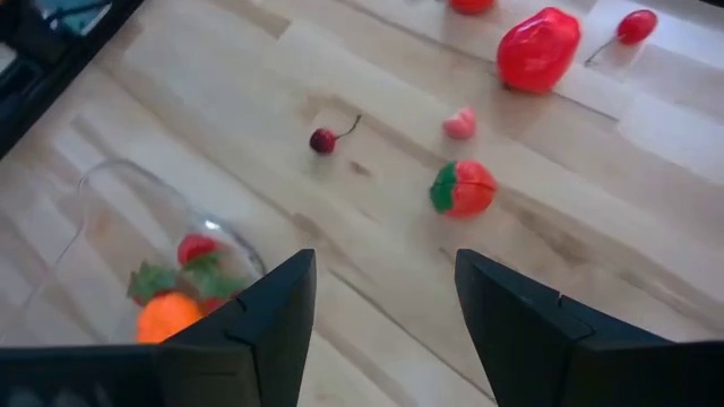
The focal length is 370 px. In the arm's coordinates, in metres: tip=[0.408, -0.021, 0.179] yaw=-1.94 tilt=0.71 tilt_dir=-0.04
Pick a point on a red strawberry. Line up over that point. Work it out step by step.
Red strawberry: pixel (197, 244)
Spot straight below the gripper: (437, 297)
Gap right in the image ≈ -0.194 m
Gap up in the image ≈ 0.042 m
Image right, in the arm's axes = (cos(yaw), sin(yaw)) = (cos(-1.94), sin(-1.94)) = (-0.361, -0.933)
Image up, in the arm's axes = (-sin(yaw), cos(yaw)) = (0.933, -0.361)
Move = gap right × image right + gap up × image up = -0.194 × (-0.361, -0.933) + 0.042 × (0.933, -0.361) = (0.109, 0.166) m
Target = tip + move = (0.408, -0.021) + (0.109, 0.166) = (0.517, 0.145) m
Distance to move = √(0.109² + 0.166²) = 0.199 m
Lined up to begin with (within 0.02 m)? 0.199 ≥ 0.02, so no
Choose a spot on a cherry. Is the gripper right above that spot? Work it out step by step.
Cherry: pixel (322, 141)
Spot straight below the gripper: (437, 297)
Gap right in the image ≈ -0.089 m
Gap up in the image ≈ 0.131 m
Image right, in the arm's axes = (cos(yaw), sin(yaw)) = (cos(-1.94), sin(-1.94)) = (-0.361, -0.933)
Image up, in the arm's axes = (-sin(yaw), cos(yaw)) = (0.933, -0.361)
Move = gap right × image right + gap up × image up = -0.089 × (-0.361, -0.933) + 0.131 × (0.933, -0.361) = (0.154, 0.036) m
Target = tip + move = (0.408, -0.021) + (0.154, 0.036) = (0.562, 0.015) m
Distance to move = √(0.154² + 0.036²) = 0.158 m
Lined up (within 0.02 m)? 0.158 ≥ 0.02, so no
